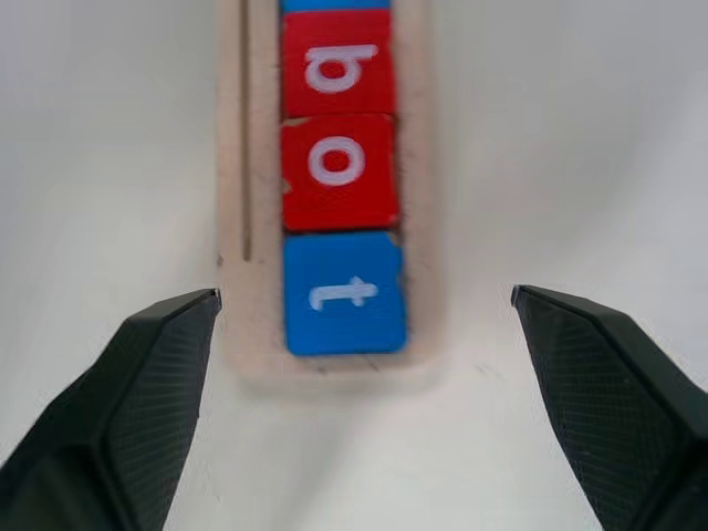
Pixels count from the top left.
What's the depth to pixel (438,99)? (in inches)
5.3
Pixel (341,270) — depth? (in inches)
4.9
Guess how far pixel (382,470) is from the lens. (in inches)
5.1
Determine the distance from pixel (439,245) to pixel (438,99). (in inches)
1.8
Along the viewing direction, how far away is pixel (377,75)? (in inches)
5.2
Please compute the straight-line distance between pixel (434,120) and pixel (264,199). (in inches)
2.3
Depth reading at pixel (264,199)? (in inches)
5.3
